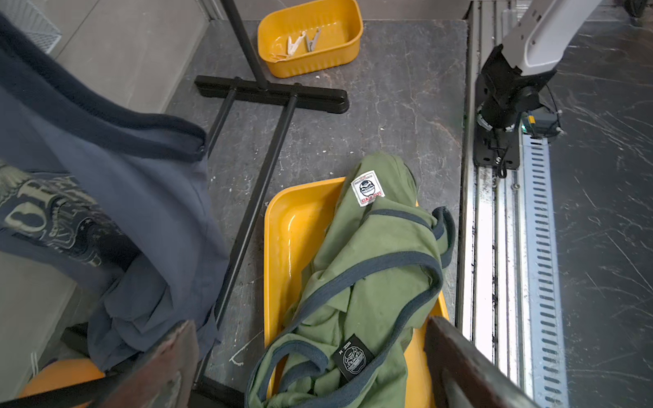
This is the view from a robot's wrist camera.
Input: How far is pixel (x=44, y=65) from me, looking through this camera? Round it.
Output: 14 cm.
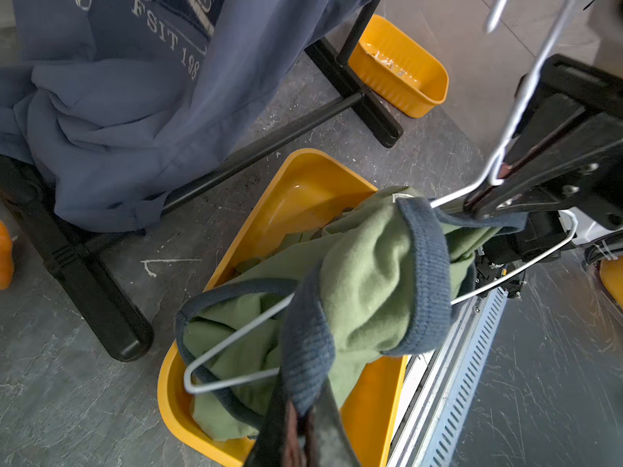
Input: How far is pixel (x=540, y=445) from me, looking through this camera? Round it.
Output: 45 cm.
